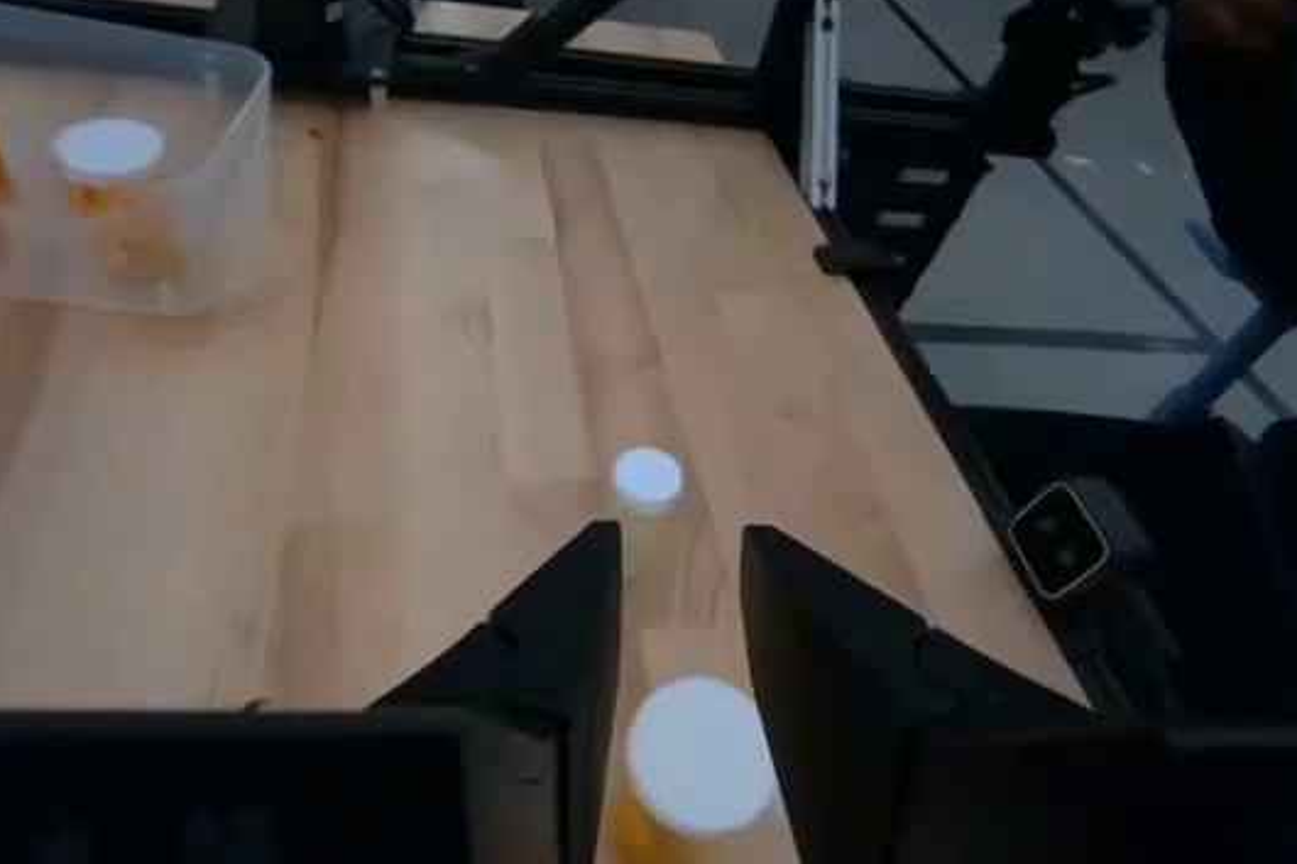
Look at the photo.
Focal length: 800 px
To get the large white cap @ (701, 767) over to the bottle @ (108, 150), would it have to go right or left in the image?
Answer: left
Toward the bottle, does the large white cap @ (701, 767) need to move up or down in the image?
Answer: up
Okay, so there's the large white cap @ (701, 767). Is the bottle closer to the camera than that, or farther?
Answer: farther
Is the bottle under 20 millimetres across? Reply YES or NO.
Answer: NO
